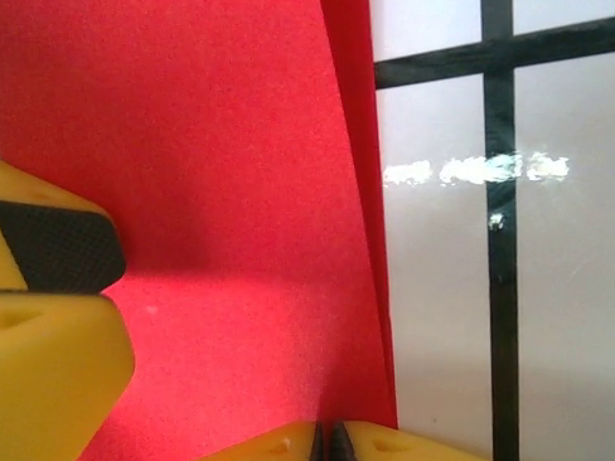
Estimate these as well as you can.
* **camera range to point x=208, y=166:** 9.0 centimeters
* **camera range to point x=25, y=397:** 6.3 centimeters
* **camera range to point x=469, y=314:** 7.3 centimeters
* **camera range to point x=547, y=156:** 6.4 centimeters
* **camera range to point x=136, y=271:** 10.7 centimeters
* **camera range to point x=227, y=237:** 9.2 centimeters
